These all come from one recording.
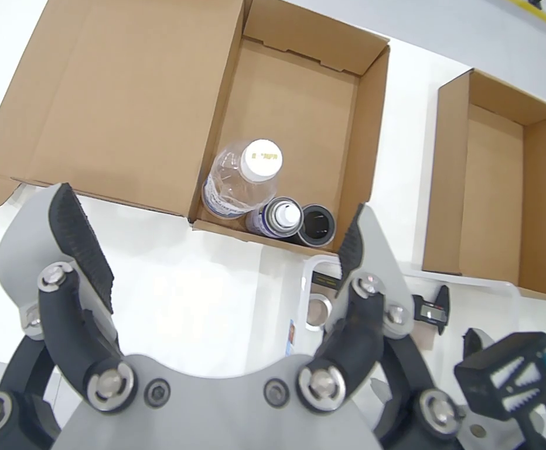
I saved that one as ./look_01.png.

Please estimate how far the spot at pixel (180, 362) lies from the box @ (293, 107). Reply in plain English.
The straight-line distance between the spot at pixel (180, 362) and the box @ (293, 107) is 39.1 cm.
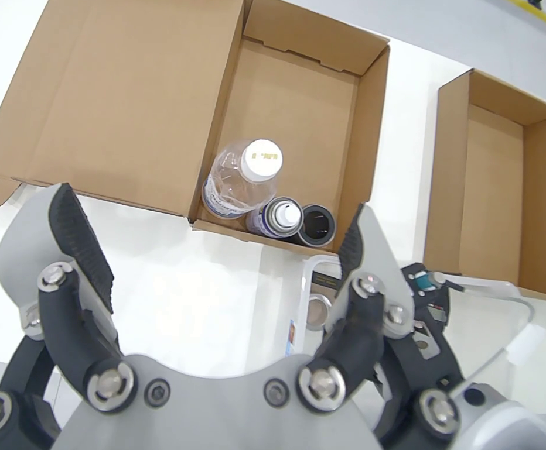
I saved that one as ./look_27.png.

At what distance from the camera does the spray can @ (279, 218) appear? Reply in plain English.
The spray can @ (279, 218) lies at roughly 30.4 cm from the camera.
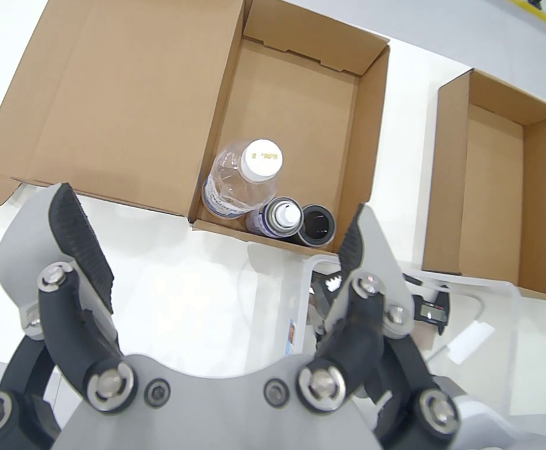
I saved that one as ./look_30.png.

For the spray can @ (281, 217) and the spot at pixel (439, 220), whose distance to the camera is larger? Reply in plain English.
Between the spot at pixel (439, 220) and the spray can @ (281, 217), the one that lies farther from the camera is the spot at pixel (439, 220).
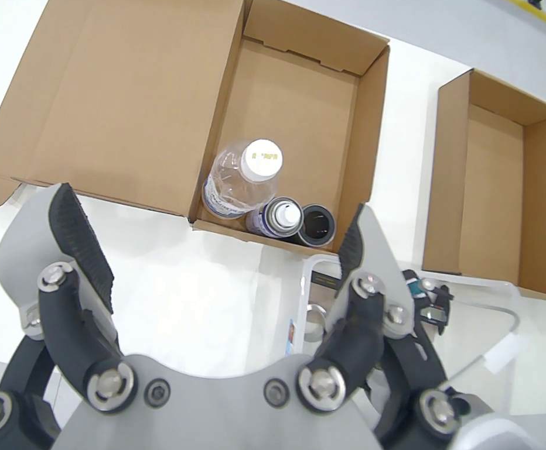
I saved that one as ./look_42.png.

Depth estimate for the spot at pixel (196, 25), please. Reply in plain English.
From where the picture was taken, the spot at pixel (196, 25) is about 32.7 cm away.
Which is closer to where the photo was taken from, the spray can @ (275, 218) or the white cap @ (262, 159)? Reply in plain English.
The nearer to the camera, of the spray can @ (275, 218) and the white cap @ (262, 159), is the white cap.
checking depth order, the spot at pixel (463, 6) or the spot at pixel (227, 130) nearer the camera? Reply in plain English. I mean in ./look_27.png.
Weighing the spot at pixel (463, 6) against the spot at pixel (227, 130) for camera distance, the nearer is the spot at pixel (227, 130).
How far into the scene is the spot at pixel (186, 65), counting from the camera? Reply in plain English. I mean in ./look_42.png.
The depth at the spot at pixel (186, 65) is 32.0 cm.
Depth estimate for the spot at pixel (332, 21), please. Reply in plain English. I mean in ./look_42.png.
The camera is separated from the spot at pixel (332, 21) by 37.2 cm.
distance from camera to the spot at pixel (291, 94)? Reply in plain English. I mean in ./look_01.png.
The camera is separated from the spot at pixel (291, 94) by 42.0 cm.
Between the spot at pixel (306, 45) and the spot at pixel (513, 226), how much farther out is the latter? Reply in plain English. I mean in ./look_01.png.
Behind the spot at pixel (306, 45), at a greater camera distance, sits the spot at pixel (513, 226), by 13.0 cm.
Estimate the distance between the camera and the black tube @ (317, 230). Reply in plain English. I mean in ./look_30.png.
The camera sees the black tube @ (317, 230) at a depth of 34.9 cm.
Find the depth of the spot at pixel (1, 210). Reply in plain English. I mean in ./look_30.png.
From where the picture was taken, the spot at pixel (1, 210) is about 29.7 cm away.
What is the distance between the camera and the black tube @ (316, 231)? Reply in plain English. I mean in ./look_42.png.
The camera sees the black tube @ (316, 231) at a depth of 34.9 cm.
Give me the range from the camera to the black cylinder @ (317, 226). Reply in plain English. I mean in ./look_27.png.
The camera is separated from the black cylinder @ (317, 226) by 34.9 cm.
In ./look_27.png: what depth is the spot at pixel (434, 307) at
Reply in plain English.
The spot at pixel (434, 307) lies at roughly 46.0 cm from the camera.
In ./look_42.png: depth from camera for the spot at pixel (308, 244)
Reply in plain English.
As far as I can tell, the spot at pixel (308, 244) is 34.3 cm from the camera.
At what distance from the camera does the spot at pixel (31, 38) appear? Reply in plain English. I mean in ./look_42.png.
The spot at pixel (31, 38) sits 29.5 cm from the camera.
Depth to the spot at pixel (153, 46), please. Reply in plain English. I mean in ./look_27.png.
The spot at pixel (153, 46) lies at roughly 31.8 cm from the camera.
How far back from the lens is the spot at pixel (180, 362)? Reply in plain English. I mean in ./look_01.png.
The z-distance from the camera to the spot at pixel (180, 362) is 36.0 cm.
